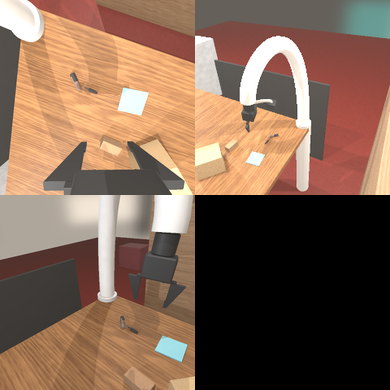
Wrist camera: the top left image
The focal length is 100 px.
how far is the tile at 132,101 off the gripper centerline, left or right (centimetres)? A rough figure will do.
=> 9 centimetres to the right
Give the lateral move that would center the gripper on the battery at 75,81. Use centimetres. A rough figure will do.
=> 8 centimetres to the left
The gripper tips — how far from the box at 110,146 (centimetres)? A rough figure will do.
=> ~17 centimetres
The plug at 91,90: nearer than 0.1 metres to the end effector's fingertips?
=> nope
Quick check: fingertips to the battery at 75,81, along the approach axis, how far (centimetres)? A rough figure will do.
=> ~14 centimetres
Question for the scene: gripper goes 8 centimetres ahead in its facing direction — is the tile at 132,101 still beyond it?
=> yep
